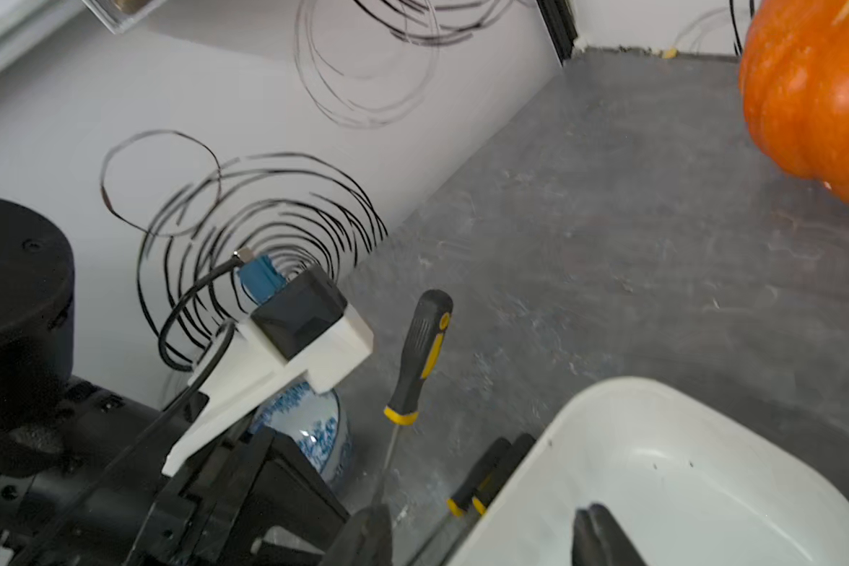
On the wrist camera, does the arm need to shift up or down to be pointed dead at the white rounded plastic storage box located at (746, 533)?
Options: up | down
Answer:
down
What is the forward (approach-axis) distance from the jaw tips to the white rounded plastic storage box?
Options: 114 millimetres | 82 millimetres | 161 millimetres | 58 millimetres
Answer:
114 millimetres
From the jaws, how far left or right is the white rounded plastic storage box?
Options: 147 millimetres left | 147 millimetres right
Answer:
147 millimetres right
